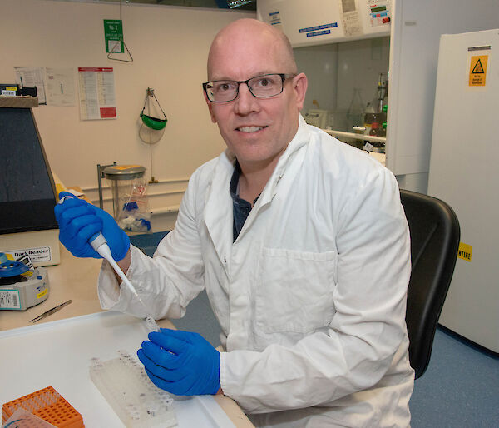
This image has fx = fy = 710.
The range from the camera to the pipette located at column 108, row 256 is 120.6 centimetres.
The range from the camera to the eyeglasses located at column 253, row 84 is 128.1 centimetres.
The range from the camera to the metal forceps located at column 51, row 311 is 135.1 centimetres.
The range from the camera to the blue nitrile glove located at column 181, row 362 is 110.7 centimetres.
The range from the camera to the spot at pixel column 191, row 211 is 145.0 centimetres.
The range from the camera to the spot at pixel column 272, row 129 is 129.5 centimetres.
